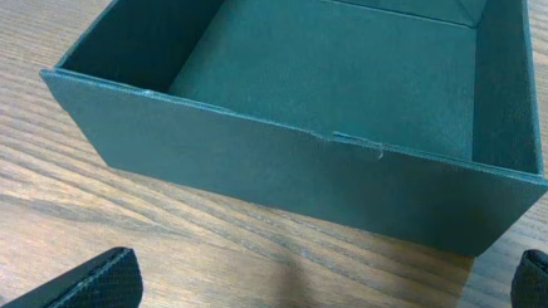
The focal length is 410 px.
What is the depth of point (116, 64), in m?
0.200
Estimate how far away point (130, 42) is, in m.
0.208
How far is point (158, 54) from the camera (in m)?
0.237
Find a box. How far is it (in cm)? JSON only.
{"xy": [297, 74], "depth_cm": 27.2}
